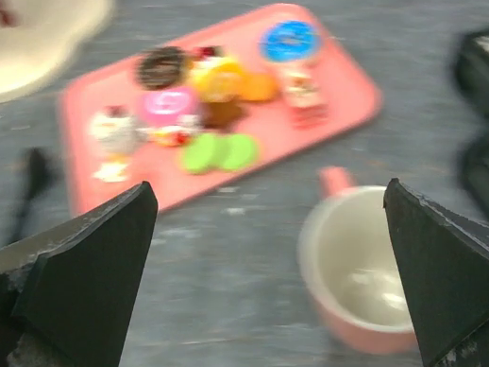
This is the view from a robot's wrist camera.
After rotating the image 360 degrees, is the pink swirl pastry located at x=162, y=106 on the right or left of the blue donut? Left.
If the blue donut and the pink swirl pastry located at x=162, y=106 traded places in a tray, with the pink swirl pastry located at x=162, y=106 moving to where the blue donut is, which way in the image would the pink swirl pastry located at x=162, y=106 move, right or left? Right.
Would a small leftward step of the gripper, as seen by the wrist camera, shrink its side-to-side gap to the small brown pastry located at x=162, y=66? Yes.
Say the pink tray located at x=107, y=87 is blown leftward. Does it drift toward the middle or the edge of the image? The edge.
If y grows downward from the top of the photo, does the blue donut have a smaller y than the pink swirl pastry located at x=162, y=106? Yes.
